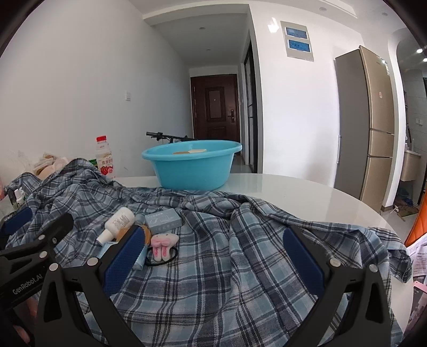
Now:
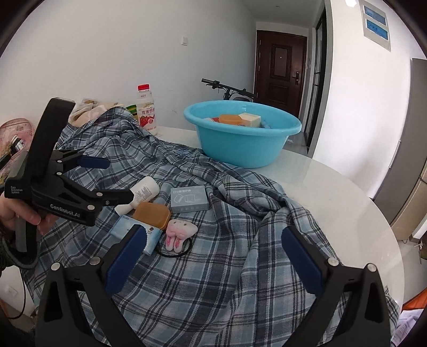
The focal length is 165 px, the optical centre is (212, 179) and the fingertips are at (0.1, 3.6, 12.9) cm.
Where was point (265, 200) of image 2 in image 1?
[228, 201]
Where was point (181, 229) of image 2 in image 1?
[164, 238]
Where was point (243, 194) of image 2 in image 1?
[208, 202]
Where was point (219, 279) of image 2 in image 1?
[213, 269]
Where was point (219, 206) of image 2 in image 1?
[191, 215]
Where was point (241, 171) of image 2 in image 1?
[201, 192]
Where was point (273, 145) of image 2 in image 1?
[223, 164]
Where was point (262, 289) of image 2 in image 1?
[255, 264]
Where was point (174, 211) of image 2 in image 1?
[153, 231]
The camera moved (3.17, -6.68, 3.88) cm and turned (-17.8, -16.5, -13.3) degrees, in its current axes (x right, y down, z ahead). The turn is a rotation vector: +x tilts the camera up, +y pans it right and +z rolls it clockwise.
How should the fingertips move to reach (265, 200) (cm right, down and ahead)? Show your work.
Same point in image 1: (228, 201)
Lens distortion: small
Corrected for the turn = (228, 201) rotated by (17.8, 16.5, 13.3) degrees = (279, 158)
Shift in y = 158 - 200 = -42 px
Pixels from centre = 158 - 179 = -21 px
Depth = (focal length * move down - pixels from centre * move ahead) / shift = (165 * (-6.68) - (-21) * 3.88) / (-42) = (-1102.2 - (-81.48)) / (-42) = -1020.72 / (-42) = 24.3 cm
Right of the camera ~ 8.2 cm
Down from the camera ~ 3.2 cm
From the fingertips = (right, down, depth) - fingertips = (8.2, 3.2, 24.3) - (0.1, 3.6, 12.9) = (8.1, -0.4, 11.4) cm
Between the fingers? no
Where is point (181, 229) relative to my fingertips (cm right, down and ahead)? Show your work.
Same point in image 1: (164, 238)
Lens distortion: small
Corrected for the turn = (164, 238) rotated by (17.8, 16.5, 13.3) degrees = (209, 177)
Shift in y = 177 - 229 = -52 px
Pixels from centre = 177 - 179 = -2 px
Depth = (focal length * move down - pixels from centre * move ahead) / shift = (165 * (-6.68) - (-2) * 3.88) / (-52) = (-1102.2 - (-7.76)) / (-52) = -1094.44 / (-52) = 21.0 cm
Right of the camera ~ -4.2 cm
Down from the camera ~ 6.8 cm
From the fingertips = (right, down, depth) - fingertips = (-4.2, 6.8, 21.0) - (0.1, 3.6, 12.9) = (-4.3, 3.2, 8.1) cm
Between the fingers? no
